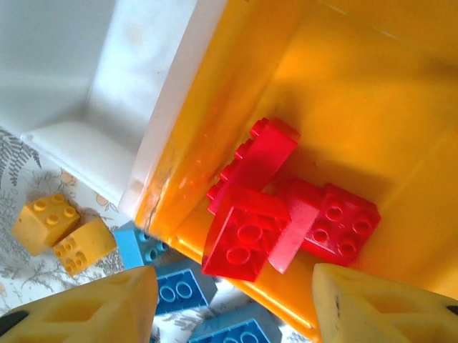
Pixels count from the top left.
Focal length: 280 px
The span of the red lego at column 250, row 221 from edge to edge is 3.4 centimeters.
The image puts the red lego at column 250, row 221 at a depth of 13.4 centimeters.
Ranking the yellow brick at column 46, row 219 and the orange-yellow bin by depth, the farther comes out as the yellow brick.
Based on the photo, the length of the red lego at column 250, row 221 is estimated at 4.8 centimeters.
